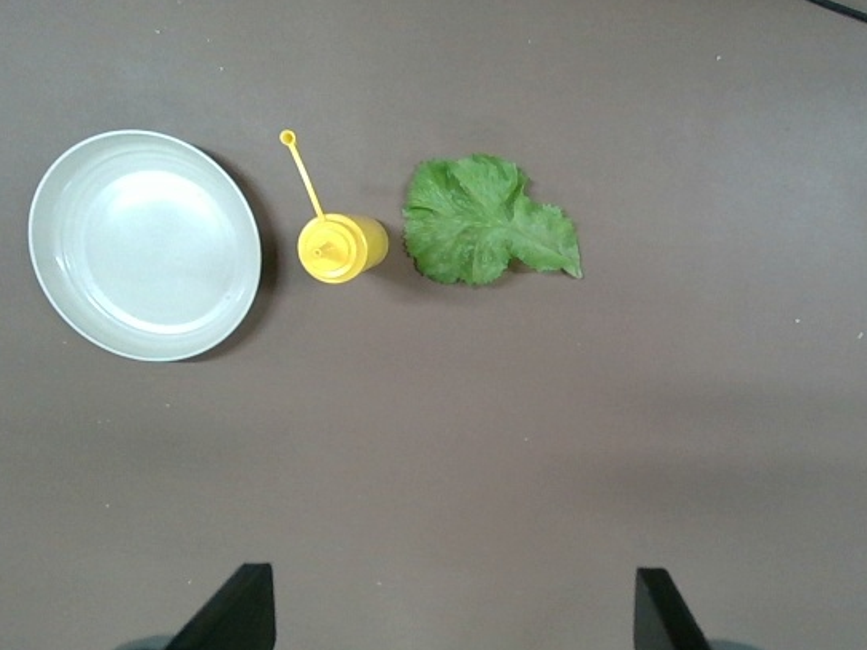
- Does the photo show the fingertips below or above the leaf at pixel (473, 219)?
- below
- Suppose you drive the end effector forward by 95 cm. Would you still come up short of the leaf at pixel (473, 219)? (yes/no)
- no
